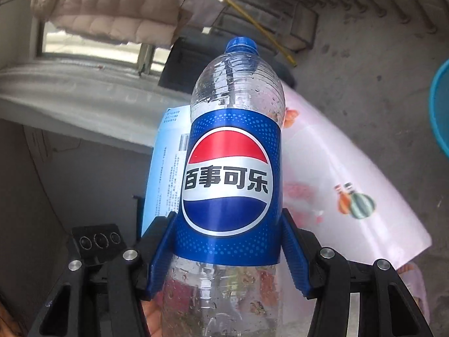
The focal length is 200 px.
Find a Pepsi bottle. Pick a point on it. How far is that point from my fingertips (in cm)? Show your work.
Where the fingertips would meet: at (232, 222), depth ≈ 12.9 cm
Pepsi bottle: at (222, 301), depth ≈ 8.5 cm
Forward = object depth - fingertip depth = 8.5 - 12.9 = -4.4 cm
Right of the fingertips ≈ -0.5 cm
Down from the fingertips ≈ 3.1 cm
Total distance = √(forward² + right² + down²) = √((-4.4)² + (-0.5)² + 3.1²) = 5.4 cm
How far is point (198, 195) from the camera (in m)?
0.099
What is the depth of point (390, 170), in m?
0.523
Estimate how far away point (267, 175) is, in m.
0.103
